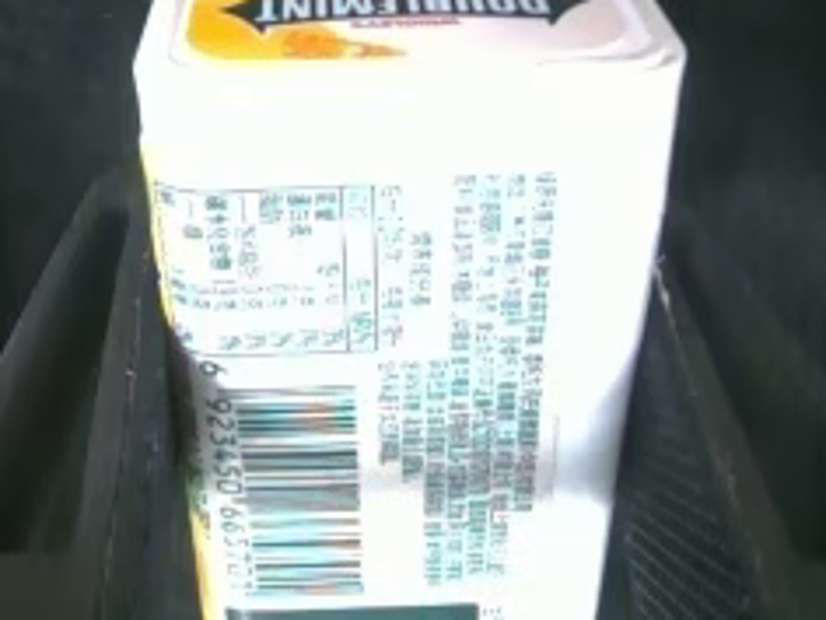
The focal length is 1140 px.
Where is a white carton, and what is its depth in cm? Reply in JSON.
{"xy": [414, 50], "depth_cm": 9.8}
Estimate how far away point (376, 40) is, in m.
0.10
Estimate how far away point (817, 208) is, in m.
0.13
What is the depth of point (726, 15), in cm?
11.8
